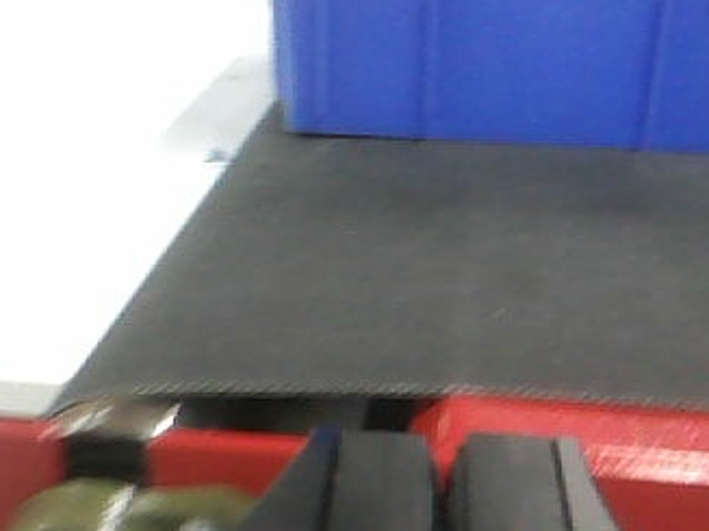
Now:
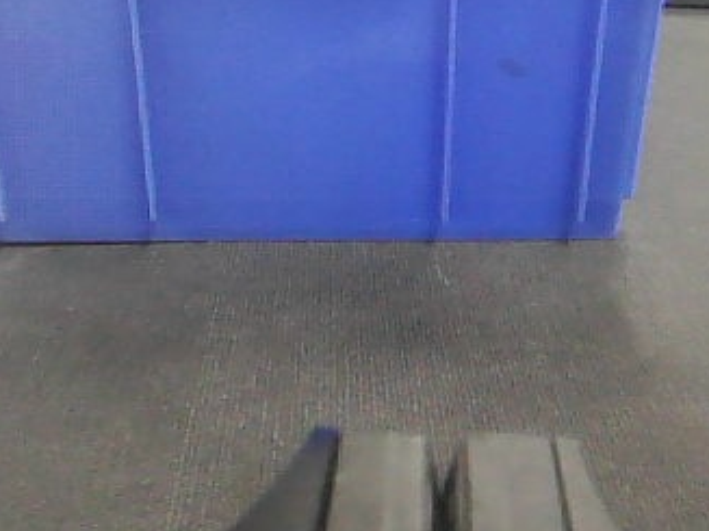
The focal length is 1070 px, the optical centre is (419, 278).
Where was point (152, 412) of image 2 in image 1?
[446, 234]
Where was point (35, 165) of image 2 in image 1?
[348, 74]
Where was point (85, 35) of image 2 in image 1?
out of view
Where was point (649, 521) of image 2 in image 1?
out of view
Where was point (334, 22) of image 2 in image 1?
out of view
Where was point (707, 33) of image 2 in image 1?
out of view
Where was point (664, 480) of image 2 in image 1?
out of view
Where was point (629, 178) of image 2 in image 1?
out of view
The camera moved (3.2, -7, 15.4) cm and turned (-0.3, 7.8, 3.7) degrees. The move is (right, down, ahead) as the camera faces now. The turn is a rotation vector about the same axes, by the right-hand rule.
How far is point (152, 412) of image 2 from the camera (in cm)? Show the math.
In image 1: (446, 234)
Lens distortion: small
With the camera's turn undone = (446, 234) rotated by (0.3, -7.8, -3.7) degrees = (297, 231)
Parallax in y = 231 − 412 = -181 px
Pixels from centre = 231 − 278 = -47 px
Depth = (focal length × move down − pixels from centre × move ahead) / parallax = (1070 × (-7) − (-47) × 15.4) / (-181) = (-7490 − (-723.8)) / (-181) = -6766.2 / (-181) = 37.4 cm
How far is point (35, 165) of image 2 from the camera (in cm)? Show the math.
In image 1: (348, 74)
Lens distortion: small
With the camera's turn undone = (348, 74) rotated by (0.3, -7.8, -3.7) degrees = (186, 74)
Parallax in x = 186 − 35 = 151 px
Pixels from centre = 186 − 419 = -233 px
Depth = (focal length × move right − pixels from centre × move ahead) / parallax = (1070 × 3.2 − (-233) × 15.4) / 151 = (3424 − (-3588.2)) / 151 = 7012.2 / 151 = 46.4 cm
